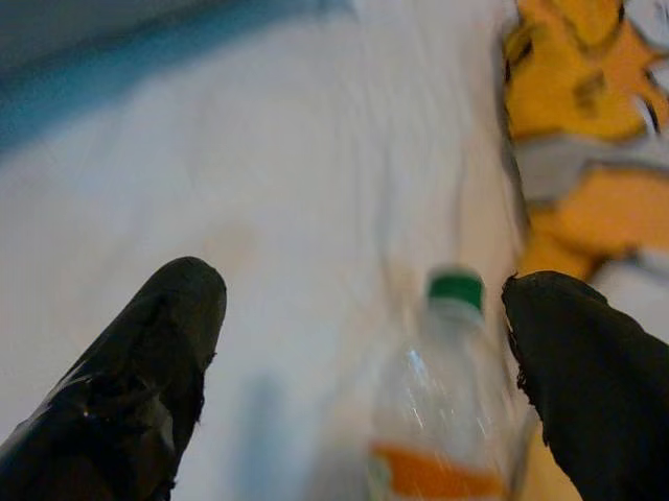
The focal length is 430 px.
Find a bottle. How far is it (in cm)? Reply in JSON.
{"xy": [440, 433], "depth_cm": 20.6}
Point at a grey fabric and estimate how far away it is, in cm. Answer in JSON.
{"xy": [68, 18], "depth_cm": 20.4}
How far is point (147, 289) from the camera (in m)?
0.083
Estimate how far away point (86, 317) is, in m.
0.205
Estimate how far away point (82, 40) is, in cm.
22.2
